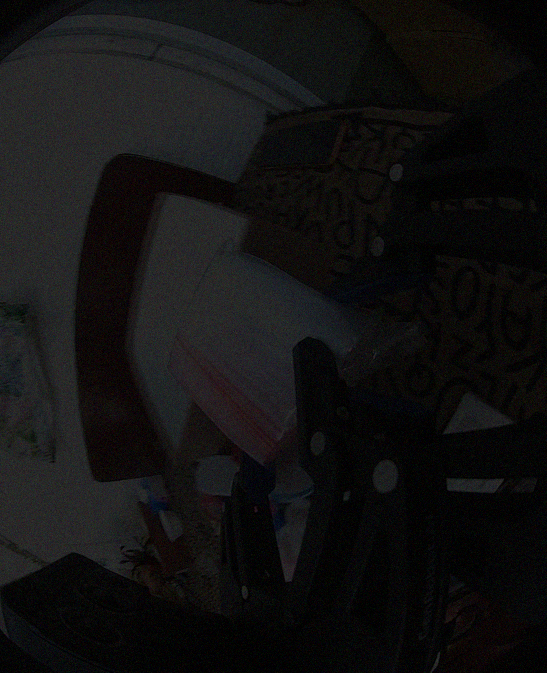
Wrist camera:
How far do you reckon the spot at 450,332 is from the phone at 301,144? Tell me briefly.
Straight line: 30.3 cm.
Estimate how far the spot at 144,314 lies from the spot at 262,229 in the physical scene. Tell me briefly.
Estimated: 31.2 cm.
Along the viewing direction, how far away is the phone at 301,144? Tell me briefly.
Approximately 27.6 cm.
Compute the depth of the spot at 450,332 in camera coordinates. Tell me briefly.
Close to 17.2 cm.
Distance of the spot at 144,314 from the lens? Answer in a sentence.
The depth is 41.2 cm.
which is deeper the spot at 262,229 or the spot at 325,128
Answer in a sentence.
The spot at 325,128 is farther.
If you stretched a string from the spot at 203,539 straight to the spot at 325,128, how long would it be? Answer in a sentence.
That's roughly 87.2 cm.
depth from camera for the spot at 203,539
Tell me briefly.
Close to 52.3 cm.
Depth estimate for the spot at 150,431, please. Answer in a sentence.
That's 58.3 cm.
